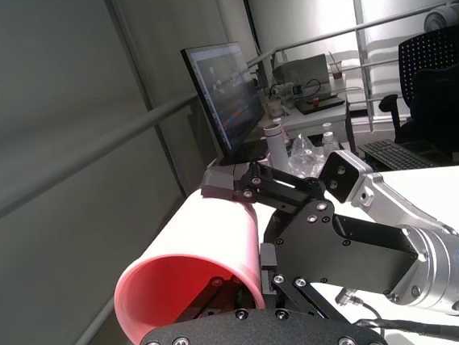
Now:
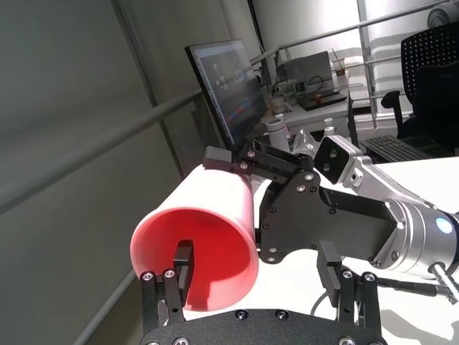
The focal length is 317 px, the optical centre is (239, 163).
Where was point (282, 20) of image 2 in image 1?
[279, 22]
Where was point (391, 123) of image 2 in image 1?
[388, 126]
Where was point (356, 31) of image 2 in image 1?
[353, 33]
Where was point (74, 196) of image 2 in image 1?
[65, 204]
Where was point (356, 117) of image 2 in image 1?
[352, 120]
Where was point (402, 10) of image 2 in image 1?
[399, 13]
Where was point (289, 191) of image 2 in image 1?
[299, 222]
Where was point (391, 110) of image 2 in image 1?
[389, 113]
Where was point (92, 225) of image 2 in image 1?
[84, 233]
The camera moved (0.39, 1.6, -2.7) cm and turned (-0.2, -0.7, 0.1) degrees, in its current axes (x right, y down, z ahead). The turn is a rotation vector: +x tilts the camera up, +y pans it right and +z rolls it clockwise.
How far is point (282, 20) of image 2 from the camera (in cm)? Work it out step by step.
Match in image 1: (279, 22)
Lens distortion: small
Corrected for the turn = (279, 22) rotated by (0.2, 0.7, -0.1) degrees = (283, 20)
Disparity in x = 283 - 282 = 1 px, too small to triangulate
Depth by eye ≈ 304.2 cm
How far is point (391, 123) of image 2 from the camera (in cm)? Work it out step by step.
Match in image 1: (388, 126)
Lens distortion: small
Corrected for the turn = (388, 126) rotated by (0.2, 0.7, -0.1) degrees = (393, 124)
Disparity in x = 393 - 391 = 2 px, too small to triangulate
Depth by eye ≈ 306.4 cm
